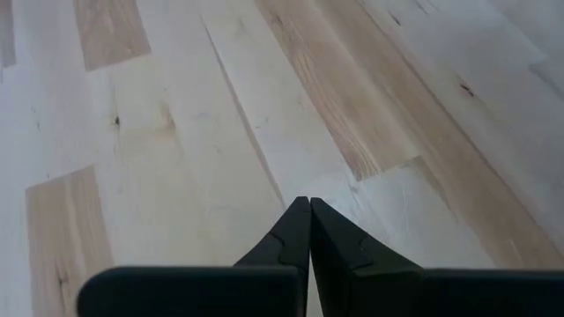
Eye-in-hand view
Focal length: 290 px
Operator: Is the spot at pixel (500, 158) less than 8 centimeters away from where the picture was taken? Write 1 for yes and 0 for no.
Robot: 0
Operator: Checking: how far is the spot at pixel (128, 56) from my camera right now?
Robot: Roughly 20.5 centimeters.
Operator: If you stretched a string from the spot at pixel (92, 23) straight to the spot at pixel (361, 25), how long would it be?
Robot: Roughly 20.6 centimeters.
